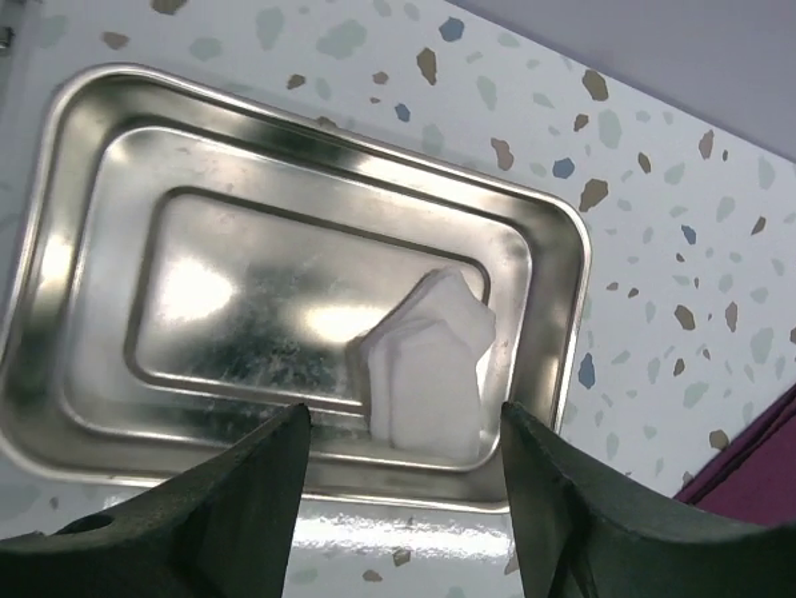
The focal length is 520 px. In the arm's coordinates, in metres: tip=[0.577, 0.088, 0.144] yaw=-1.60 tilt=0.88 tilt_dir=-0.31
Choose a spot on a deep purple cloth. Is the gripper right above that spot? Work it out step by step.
Deep purple cloth: pixel (787, 470)
Spot straight below the gripper: (337, 370)
Gap right in the picture: about 0.324 m
Gap up in the picture: about -0.083 m
Picture right, in the arm's axes = (cos(yaw), sin(yaw)) = (cos(-1.60), sin(-1.60)) = (-0.029, -1.000)
Picture up, in the arm's axes = (-sin(yaw), cos(yaw)) = (1.000, -0.029)
Move = gap right * picture right + gap up * picture up = 0.324 * (-0.029, -1.000) + (-0.083) * (1.000, -0.029) = (-0.092, -0.322) m
Target = tip + move = (0.577, 0.088) + (-0.092, -0.322) = (0.485, -0.234) m
Length of the move = sqrt((-0.092)^2 + (-0.322)^2) = 0.335 m
Lined up (within 0.02 m)? 0.335 >= 0.02, so no
